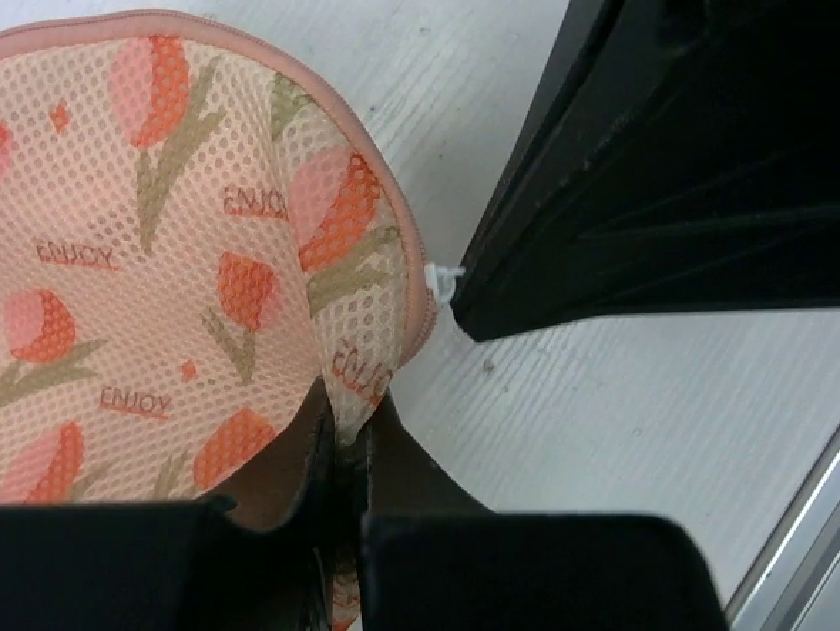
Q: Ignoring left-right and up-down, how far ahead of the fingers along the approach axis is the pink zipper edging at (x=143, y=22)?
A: 54 mm.
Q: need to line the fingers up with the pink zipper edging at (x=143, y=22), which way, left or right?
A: Left.
